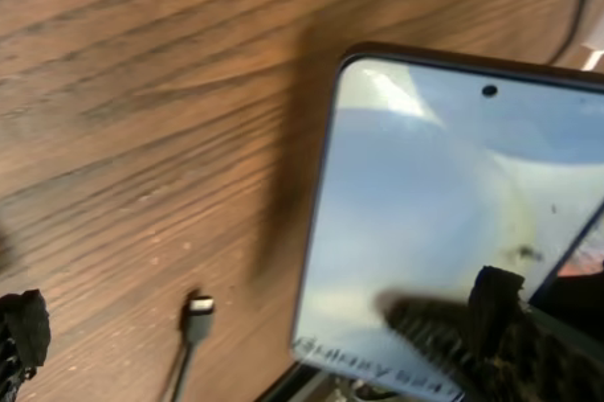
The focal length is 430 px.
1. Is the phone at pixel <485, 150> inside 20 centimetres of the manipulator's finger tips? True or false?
true
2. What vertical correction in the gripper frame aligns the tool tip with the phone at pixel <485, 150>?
2.5 centimetres up
